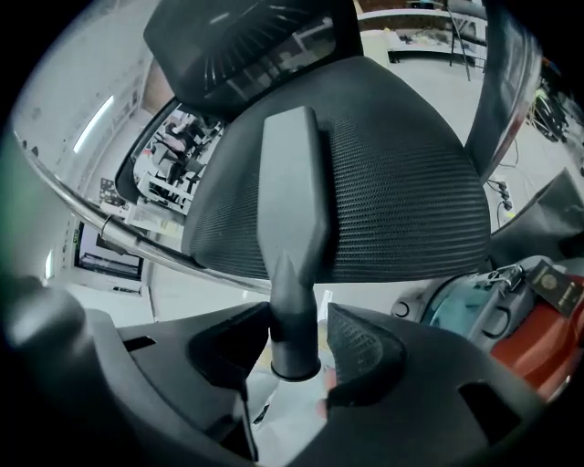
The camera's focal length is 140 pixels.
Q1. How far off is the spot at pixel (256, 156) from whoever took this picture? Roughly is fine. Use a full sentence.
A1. The z-distance from the camera to the spot at pixel (256, 156) is 19 centimetres.

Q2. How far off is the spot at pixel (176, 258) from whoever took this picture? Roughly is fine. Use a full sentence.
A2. The z-distance from the camera to the spot at pixel (176, 258) is 21 centimetres.

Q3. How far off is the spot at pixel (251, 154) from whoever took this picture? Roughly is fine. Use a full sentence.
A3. The z-distance from the camera to the spot at pixel (251, 154) is 20 centimetres.

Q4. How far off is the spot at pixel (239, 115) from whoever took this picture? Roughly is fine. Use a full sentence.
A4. The z-distance from the camera to the spot at pixel (239, 115) is 33 centimetres.

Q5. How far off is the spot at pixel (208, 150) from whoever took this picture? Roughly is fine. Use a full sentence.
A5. The z-distance from the camera to the spot at pixel (208, 150) is 258 centimetres.

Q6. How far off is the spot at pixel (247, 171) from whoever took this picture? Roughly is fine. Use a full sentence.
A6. The z-distance from the camera to the spot at pixel (247, 171) is 19 centimetres.

